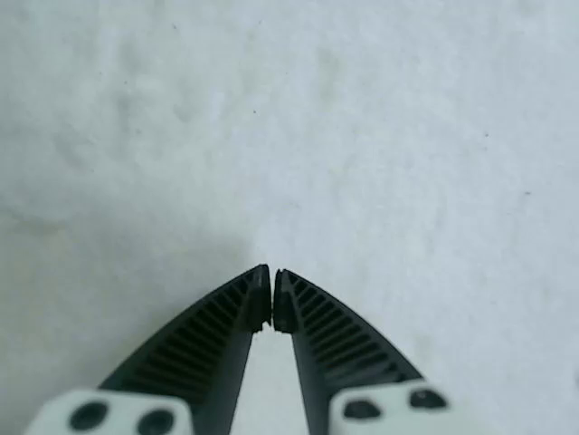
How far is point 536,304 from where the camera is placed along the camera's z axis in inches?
7.68

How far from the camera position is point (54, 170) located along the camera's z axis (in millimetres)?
149

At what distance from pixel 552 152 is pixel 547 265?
0.054 meters

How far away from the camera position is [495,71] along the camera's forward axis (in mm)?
189

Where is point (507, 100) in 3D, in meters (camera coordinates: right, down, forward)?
(0.103, -0.051, 0.191)

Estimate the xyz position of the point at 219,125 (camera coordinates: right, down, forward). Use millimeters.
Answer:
(-26, -34, 164)

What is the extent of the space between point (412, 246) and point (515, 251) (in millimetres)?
52

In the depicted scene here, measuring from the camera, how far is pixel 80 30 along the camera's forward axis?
5.92 inches

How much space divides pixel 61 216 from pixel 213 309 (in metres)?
0.077

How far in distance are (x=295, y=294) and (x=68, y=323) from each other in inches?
3.41

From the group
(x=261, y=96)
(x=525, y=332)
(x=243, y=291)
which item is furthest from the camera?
(x=525, y=332)

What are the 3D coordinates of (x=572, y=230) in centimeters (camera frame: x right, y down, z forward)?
(14.0, 0.9, 20.0)

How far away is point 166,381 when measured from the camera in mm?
87

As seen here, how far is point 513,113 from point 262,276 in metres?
0.146

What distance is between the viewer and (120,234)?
0.502 ft

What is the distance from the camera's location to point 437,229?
182 mm

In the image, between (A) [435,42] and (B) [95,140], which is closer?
(B) [95,140]

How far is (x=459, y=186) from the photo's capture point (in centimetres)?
18.4

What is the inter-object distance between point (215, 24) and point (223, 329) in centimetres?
12.0

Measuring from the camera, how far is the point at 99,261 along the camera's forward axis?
0.150 m

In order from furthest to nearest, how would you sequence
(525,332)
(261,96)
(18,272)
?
(525,332) → (261,96) → (18,272)

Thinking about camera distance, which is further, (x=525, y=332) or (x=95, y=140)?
(x=525, y=332)

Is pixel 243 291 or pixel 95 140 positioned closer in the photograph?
pixel 243 291
